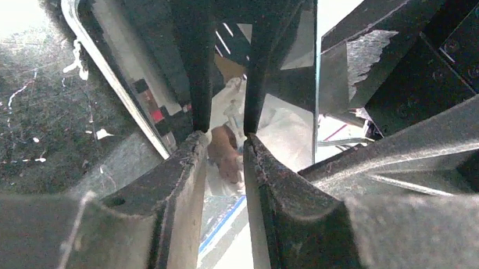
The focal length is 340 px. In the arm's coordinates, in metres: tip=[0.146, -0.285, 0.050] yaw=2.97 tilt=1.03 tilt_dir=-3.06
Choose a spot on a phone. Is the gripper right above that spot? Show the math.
Phone: pixel (190, 8)
Where the gripper would land: (220, 137)
Gap right in the image ≈ -0.015 m
Gap up in the image ≈ 0.065 m
Image right, in the arm's axes = (cos(yaw), sin(yaw)) = (cos(2.97), sin(2.97)) = (-0.985, 0.171)
Image up, in the arm's axes = (-sin(yaw), cos(yaw)) = (-0.171, -0.985)
Move = gap right × image right + gap up × image up = -0.015 × (-0.985, 0.171) + 0.065 × (-0.171, -0.985) = (0.004, -0.067) m
Goal = tip + move = (0.146, -0.285) + (0.004, -0.067) = (0.150, -0.352) m
Distance to move = √(0.004² + (-0.067)²) = 0.067 m
Lined up (within 0.02 m)? 0.067 ≥ 0.02, so no
